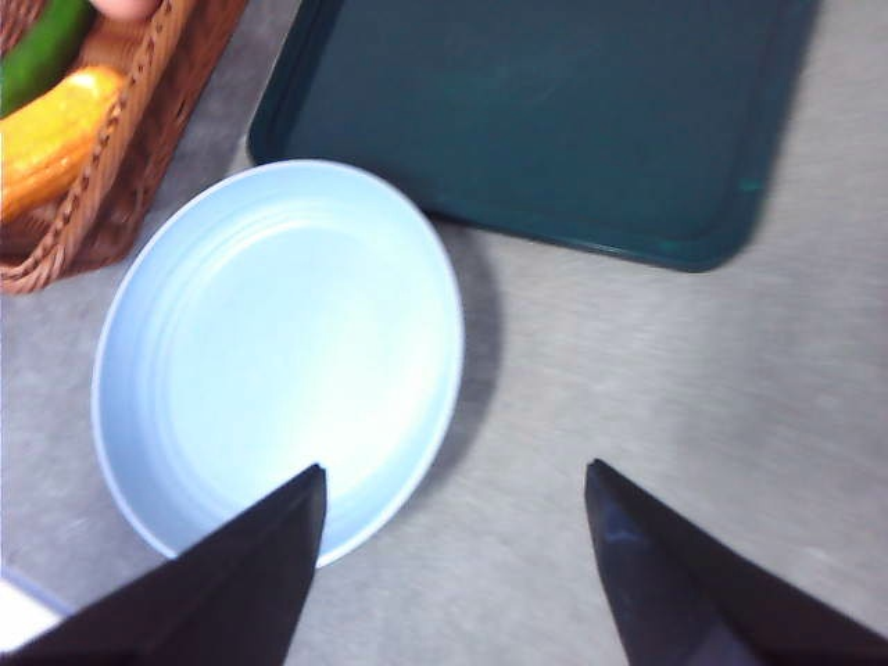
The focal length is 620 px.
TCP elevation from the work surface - 15.4 cm
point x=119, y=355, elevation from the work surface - 3.3 cm
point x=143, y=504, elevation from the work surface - 3.4 cm
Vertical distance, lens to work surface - 27.5 cm
